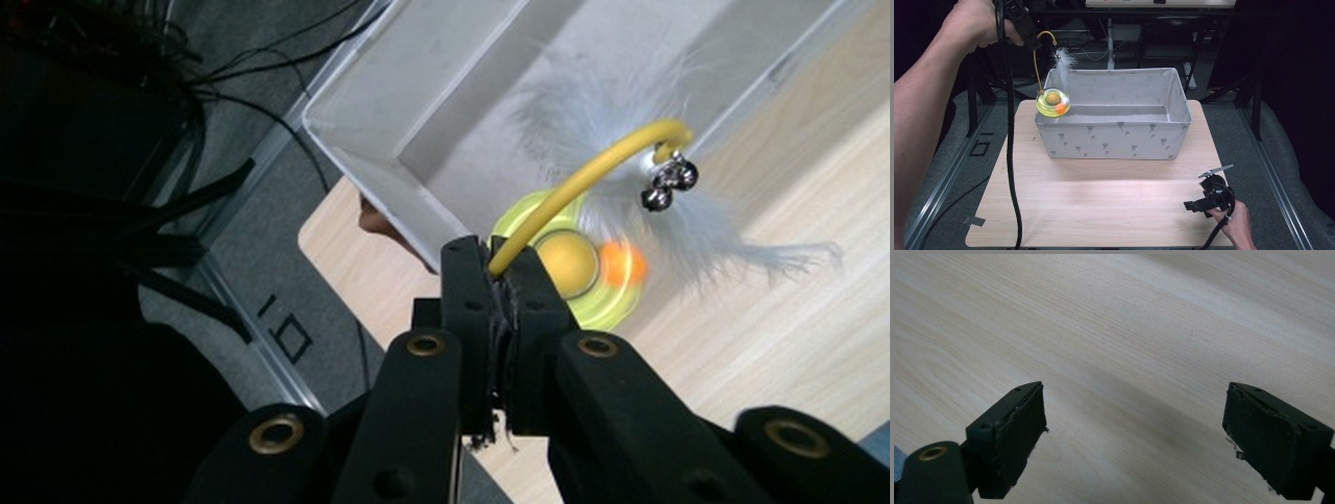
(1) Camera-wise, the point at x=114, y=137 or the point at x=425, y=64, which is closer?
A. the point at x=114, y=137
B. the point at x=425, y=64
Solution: B
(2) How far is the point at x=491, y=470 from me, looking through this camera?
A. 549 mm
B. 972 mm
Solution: A
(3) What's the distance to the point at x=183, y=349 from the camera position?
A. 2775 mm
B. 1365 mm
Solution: B
